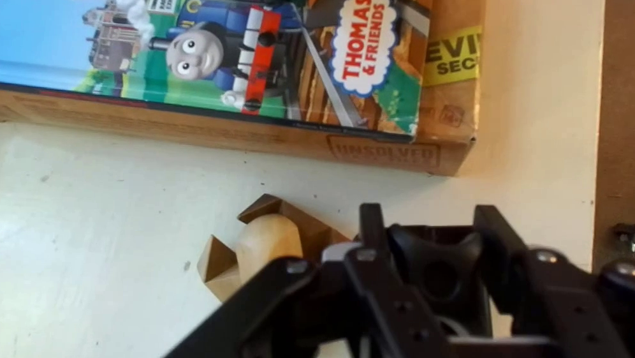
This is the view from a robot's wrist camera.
Please report the distance between the lens and the picture book at (146,76). Measure in centimetres. Return JSON.
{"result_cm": 23.1}
Is pixel (236,50) nearer to the camera than pixel (624,27), or the other way round? Return JSON.
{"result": "pixel (236,50)"}
Guess how far pixel (245,147) is from the lens. Measure in centimetres. Return JSON.
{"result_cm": 26.8}
Taking depth into account, what's the distance between the picture book at (146,76) and pixel (362,64), in centimetres? Return JSON.
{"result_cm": 10.4}
How far away does pixel (143,52) sit from the point where this was shot, in centimetres? Return JSON.
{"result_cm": 23.5}
